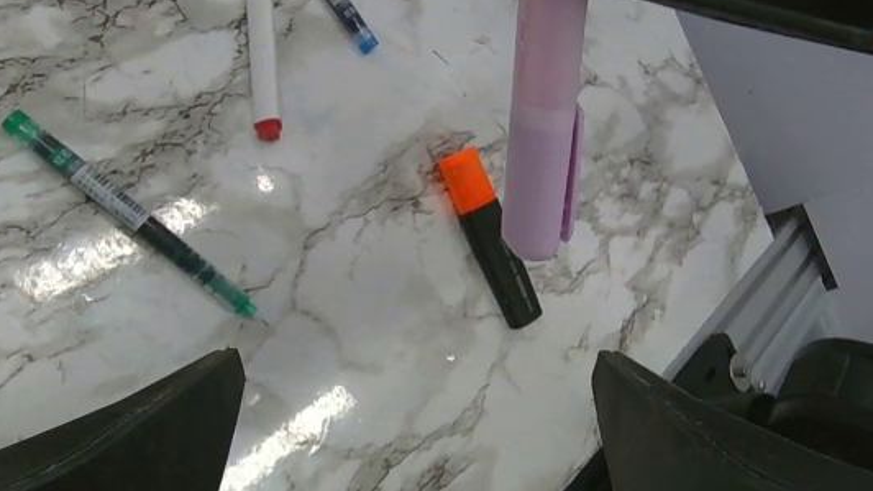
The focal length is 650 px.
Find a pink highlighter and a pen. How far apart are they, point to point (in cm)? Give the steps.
Pink highlighter: at (547, 137), depth ≈ 16.7 cm
Pen: at (18, 123), depth ≈ 23.4 cm
Gap across the image ≈ 18.5 cm
Depth gap = 23.4 − 16.7 = 6.7 cm
Distance = √(gap across the image² + depth gap²) = √(18.5² + 6.7²) = 19.7 cm
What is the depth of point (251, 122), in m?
0.30
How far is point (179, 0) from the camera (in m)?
0.29
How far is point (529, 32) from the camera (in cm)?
15.9
